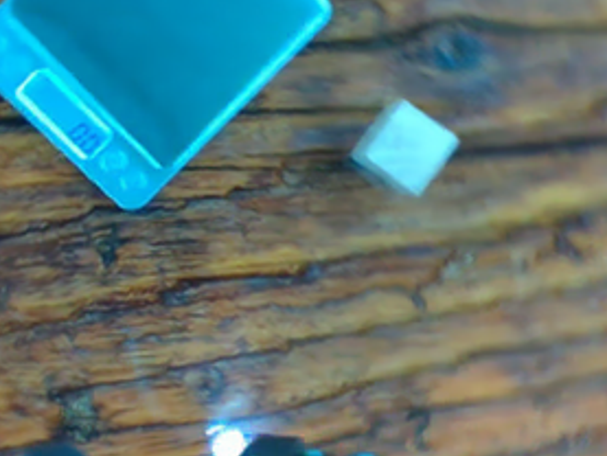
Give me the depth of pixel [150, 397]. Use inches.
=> 17.3 inches
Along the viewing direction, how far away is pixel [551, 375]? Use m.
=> 0.464 metres
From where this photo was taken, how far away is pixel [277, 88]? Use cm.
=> 44.1 centimetres
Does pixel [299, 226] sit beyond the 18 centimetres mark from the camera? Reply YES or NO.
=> YES
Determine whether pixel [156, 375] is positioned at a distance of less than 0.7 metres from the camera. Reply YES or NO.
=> YES
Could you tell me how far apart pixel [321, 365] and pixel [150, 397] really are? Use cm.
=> 7.8 centimetres
